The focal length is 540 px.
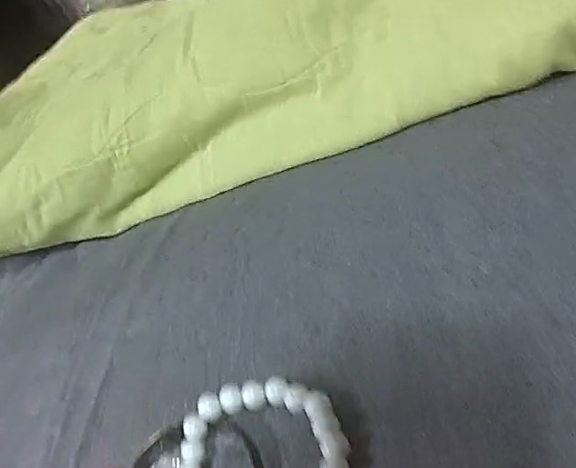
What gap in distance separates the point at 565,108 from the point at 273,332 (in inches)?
7.50

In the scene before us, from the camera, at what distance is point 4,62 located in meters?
0.900

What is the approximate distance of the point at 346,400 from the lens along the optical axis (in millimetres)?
188

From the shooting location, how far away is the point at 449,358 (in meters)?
0.180

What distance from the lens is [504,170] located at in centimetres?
24.1

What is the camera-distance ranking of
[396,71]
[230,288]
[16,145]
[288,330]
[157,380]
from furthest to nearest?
[16,145] → [396,71] → [230,288] → [157,380] → [288,330]

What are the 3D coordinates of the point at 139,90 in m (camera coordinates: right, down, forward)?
(-0.106, -0.108, 0.372)

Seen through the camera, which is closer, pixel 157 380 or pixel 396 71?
pixel 157 380

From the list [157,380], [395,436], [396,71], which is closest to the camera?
[395,436]

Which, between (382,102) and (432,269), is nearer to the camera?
(432,269)

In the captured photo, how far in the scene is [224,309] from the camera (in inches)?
10.61

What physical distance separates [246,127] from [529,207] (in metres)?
0.199

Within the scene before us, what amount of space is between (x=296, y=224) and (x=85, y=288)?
184 mm

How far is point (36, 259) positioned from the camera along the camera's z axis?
0.486 m

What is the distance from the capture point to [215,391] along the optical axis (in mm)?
229

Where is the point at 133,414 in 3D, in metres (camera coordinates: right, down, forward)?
(-0.078, 0.085, 0.250)

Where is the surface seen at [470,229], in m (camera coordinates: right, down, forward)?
(0.077, -0.004, 0.223)

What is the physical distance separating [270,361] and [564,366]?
4.71 inches

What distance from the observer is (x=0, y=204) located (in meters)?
0.400

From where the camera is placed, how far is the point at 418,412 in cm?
17.0

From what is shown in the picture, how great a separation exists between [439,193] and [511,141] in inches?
1.96

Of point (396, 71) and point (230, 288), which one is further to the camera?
point (396, 71)

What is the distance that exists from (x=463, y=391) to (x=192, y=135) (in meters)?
0.263
